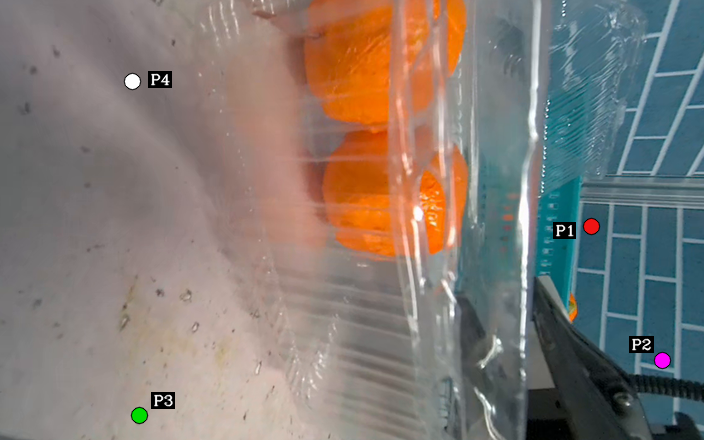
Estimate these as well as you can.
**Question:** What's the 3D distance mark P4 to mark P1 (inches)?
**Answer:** 33.3 in

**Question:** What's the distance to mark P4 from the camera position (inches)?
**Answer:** 3.7 in

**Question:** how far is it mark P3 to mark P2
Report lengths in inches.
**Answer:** 30.9 in

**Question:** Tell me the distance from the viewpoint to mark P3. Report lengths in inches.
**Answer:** 4.1 in

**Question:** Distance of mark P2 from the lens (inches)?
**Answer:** 27.8 in

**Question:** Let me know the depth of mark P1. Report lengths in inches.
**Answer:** 32.0 in

